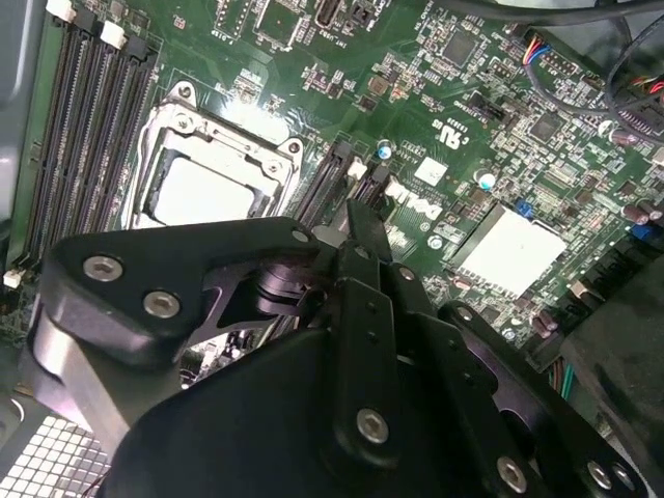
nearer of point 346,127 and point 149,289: point 149,289
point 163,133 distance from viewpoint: 0.19 m
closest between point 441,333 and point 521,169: point 441,333
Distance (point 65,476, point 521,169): 0.30 m
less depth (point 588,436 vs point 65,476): point 588,436
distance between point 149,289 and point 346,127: 0.15 m
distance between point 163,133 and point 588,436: 0.20 m
